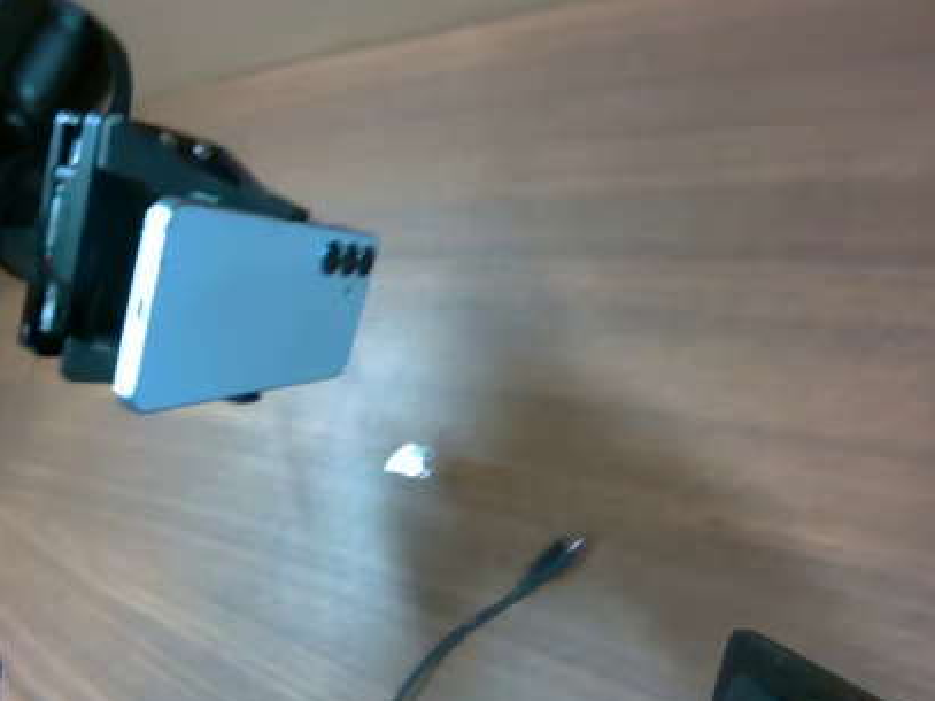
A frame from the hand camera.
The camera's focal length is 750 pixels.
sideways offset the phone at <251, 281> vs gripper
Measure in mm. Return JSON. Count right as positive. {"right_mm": -40}
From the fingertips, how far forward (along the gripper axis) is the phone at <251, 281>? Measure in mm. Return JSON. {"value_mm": 192}
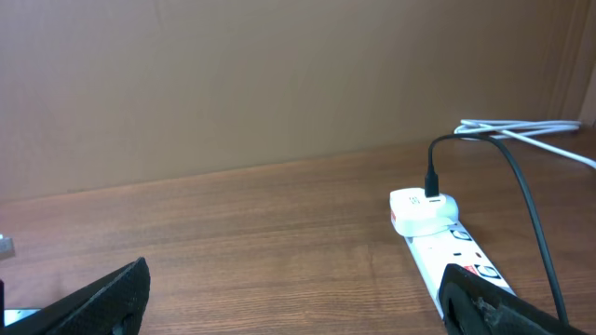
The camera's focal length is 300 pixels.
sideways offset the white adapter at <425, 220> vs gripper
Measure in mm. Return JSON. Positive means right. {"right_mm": 137}
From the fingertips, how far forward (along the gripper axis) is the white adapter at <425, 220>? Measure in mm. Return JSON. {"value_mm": 196}
